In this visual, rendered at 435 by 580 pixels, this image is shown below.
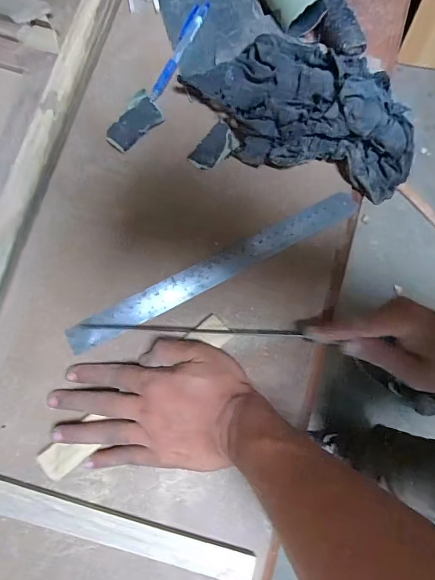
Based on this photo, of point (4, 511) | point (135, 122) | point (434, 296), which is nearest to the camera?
point (4, 511)

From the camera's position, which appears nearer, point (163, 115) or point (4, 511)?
point (4, 511)

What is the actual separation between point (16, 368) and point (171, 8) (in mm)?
432

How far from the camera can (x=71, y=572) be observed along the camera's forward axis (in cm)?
33.3

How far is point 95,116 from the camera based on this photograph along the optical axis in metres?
0.402

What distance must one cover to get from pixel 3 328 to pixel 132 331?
12.1cm

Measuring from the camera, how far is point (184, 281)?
381mm

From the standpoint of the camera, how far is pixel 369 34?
1.481ft

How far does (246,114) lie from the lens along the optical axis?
38.2cm

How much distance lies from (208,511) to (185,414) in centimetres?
10.1

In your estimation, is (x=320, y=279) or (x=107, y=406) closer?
(x=107, y=406)

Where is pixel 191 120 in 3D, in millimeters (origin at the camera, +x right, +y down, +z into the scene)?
(-28, -187, 412)

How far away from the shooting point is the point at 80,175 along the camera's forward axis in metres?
0.391

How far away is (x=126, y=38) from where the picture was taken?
419mm

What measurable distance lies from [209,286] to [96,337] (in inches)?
4.84

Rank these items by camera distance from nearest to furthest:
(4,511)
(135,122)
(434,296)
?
(4,511) → (135,122) → (434,296)

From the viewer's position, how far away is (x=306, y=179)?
405 mm

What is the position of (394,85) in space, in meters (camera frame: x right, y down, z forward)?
(0.598, -0.691, 1.263)

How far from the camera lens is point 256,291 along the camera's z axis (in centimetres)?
38.4

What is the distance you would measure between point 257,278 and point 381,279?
35.64 inches

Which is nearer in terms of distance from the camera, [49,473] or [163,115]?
[49,473]

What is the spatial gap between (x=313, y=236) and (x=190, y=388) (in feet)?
0.649

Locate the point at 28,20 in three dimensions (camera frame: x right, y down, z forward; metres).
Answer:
(-0.199, -0.284, 0.393)
